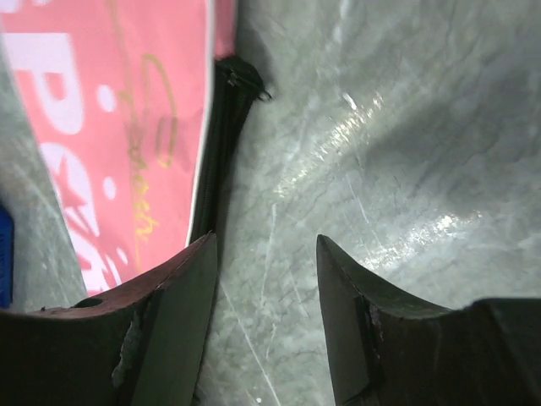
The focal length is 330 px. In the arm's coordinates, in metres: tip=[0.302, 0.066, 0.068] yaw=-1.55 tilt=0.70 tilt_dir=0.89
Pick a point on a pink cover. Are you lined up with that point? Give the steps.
Pink cover: at (113, 74)
Spot straight below the gripper: (326, 194)
Error right in the image ≈ -0.144 m
Error up in the image ≈ 0.064 m
Image right, in the arm's axes = (cos(yaw), sin(yaw)) = (cos(-1.55), sin(-1.55)) = (0.021, -1.000)
Image up, in the arm's axes = (-sin(yaw), cos(yaw)) = (1.000, 0.021)
Move = error right × image right + error up × image up = -0.144 × (0.021, -1.000) + 0.064 × (1.000, 0.021) = (0.061, 0.145) m
Target = tip + move = (0.302, 0.066) + (0.061, 0.145) = (0.363, 0.211) m
Length of the move = √(0.061² + 0.145²) = 0.157 m
Lined up (within 0.02 m)? 0.157 ≥ 0.02, so no
